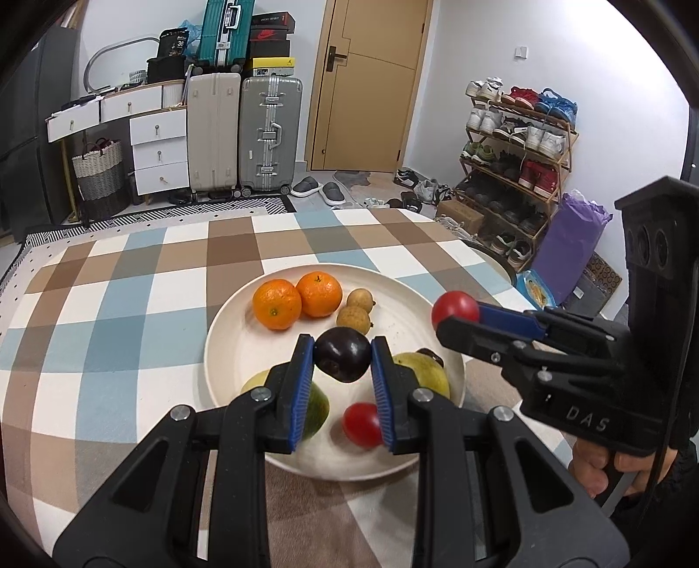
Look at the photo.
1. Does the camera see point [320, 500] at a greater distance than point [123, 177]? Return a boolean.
false
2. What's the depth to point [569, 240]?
about 44.7 in
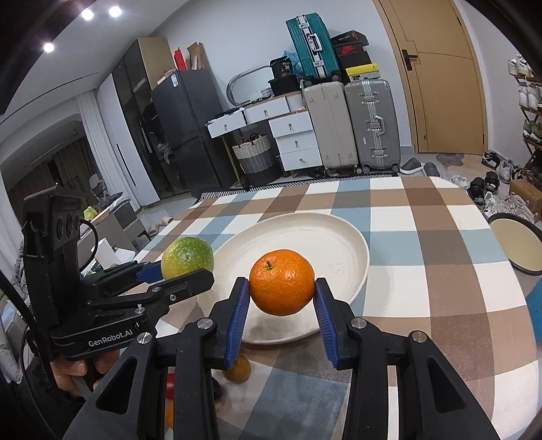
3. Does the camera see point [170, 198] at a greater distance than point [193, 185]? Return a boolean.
true
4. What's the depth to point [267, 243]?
about 13.0 in
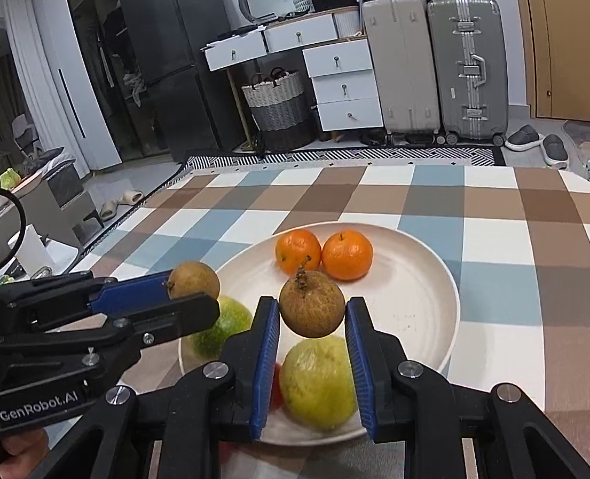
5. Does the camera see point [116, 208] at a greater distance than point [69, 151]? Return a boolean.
false
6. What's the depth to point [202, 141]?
about 91.9 in
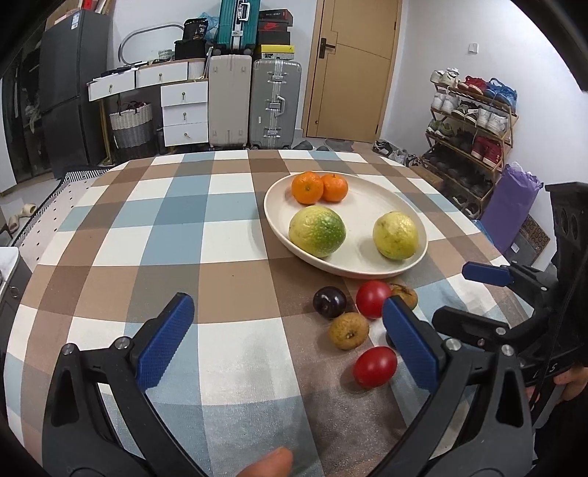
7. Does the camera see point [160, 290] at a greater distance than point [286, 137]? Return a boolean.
false
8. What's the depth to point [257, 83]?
about 58.6 in
